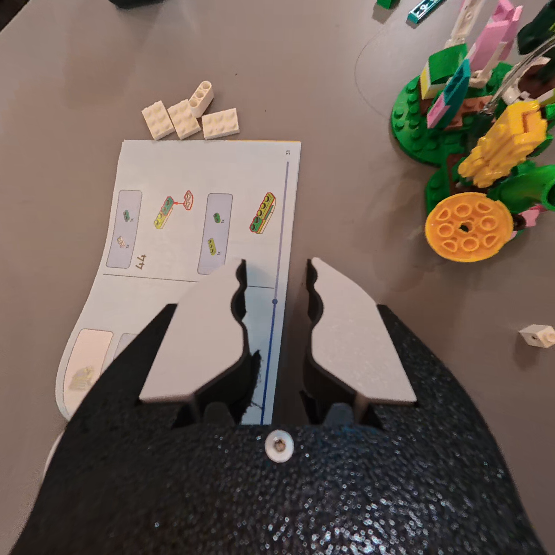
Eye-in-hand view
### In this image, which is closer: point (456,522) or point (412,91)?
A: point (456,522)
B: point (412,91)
A

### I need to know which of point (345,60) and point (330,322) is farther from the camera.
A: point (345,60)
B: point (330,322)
A

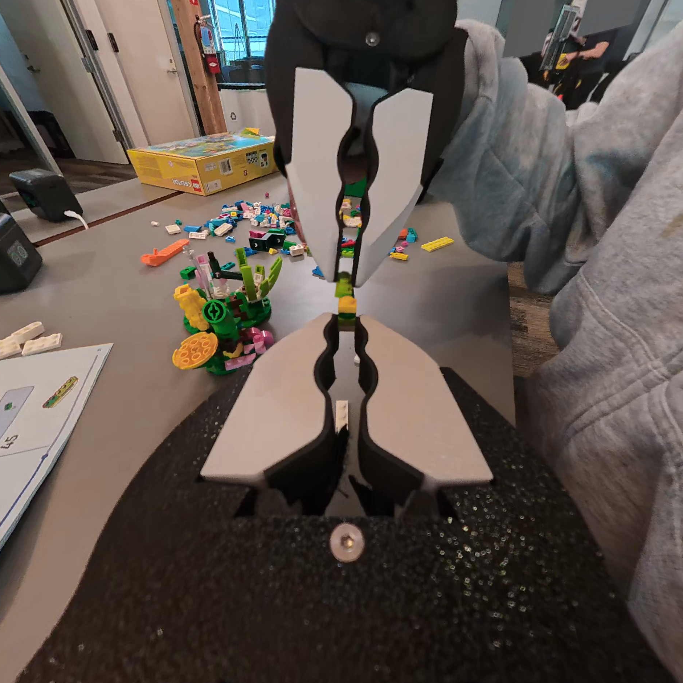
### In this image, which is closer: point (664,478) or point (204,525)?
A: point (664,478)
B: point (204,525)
B

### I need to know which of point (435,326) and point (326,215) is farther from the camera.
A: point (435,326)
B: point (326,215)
A

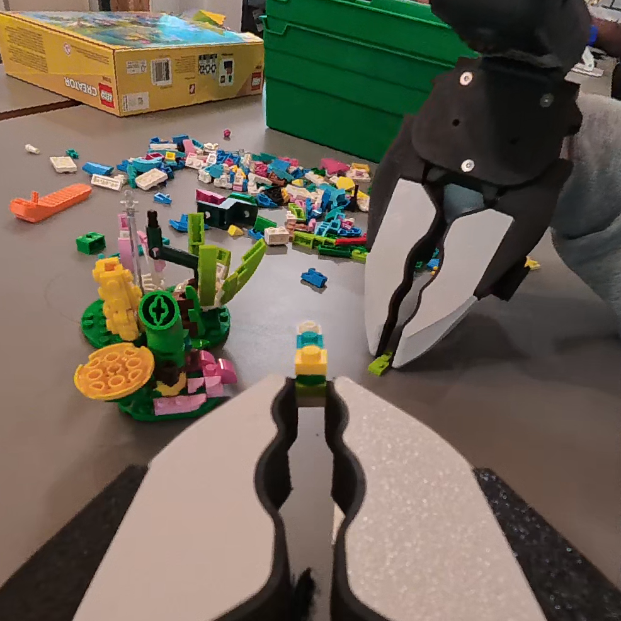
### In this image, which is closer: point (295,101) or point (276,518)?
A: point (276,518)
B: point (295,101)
A

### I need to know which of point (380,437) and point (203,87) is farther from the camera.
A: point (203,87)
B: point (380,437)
A

